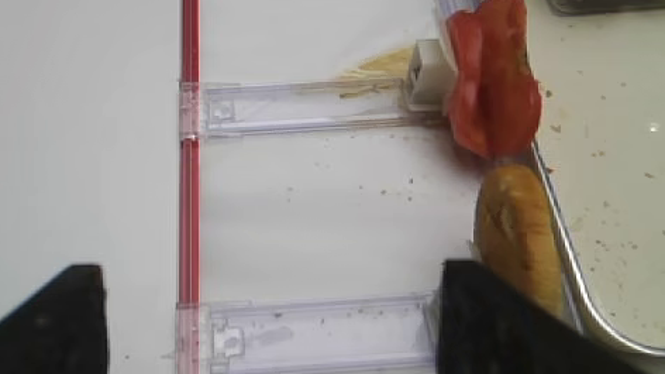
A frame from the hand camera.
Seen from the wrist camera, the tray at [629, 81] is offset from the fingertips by 21.6 centimetres right.
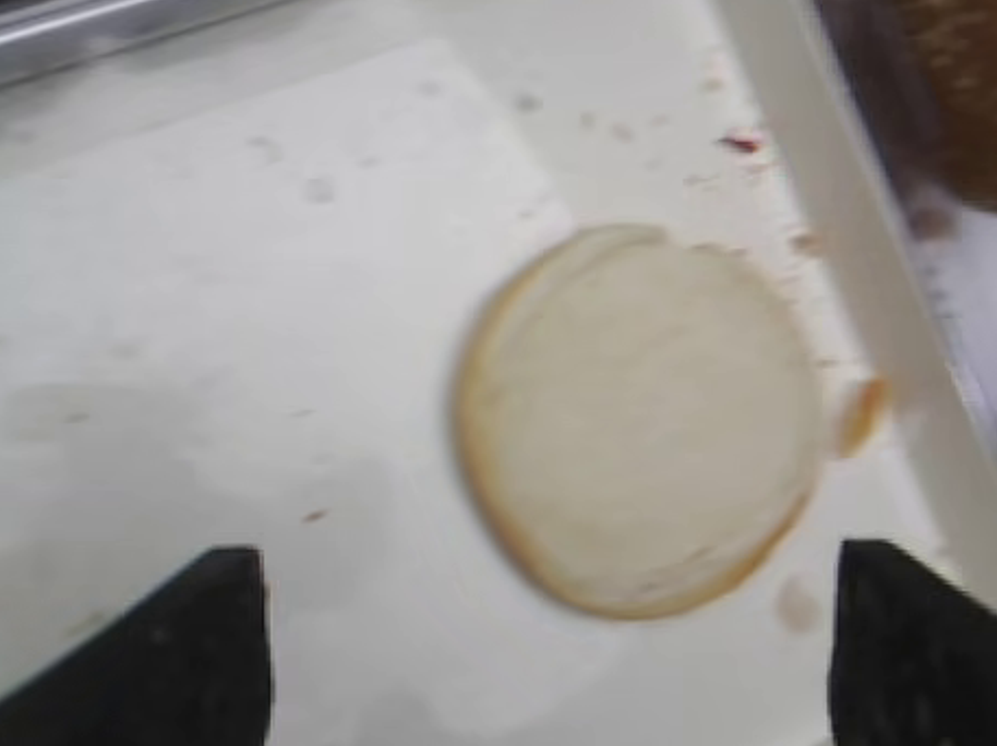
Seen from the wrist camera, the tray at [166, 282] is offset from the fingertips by 7.8 centimetres left.
